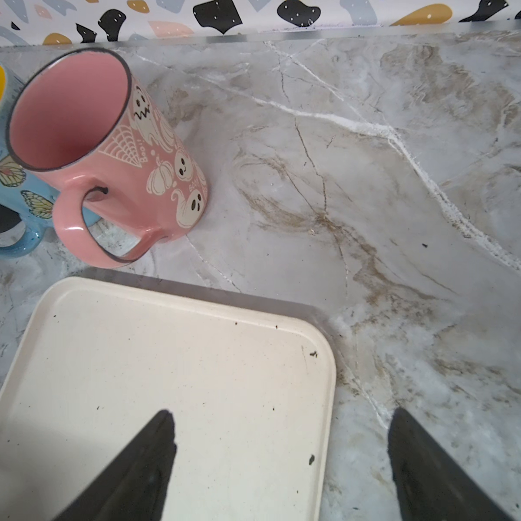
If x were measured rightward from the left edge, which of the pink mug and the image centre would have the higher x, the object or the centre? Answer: the centre
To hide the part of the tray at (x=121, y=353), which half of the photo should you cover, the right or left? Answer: left
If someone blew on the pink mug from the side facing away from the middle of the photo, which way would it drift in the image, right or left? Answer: right
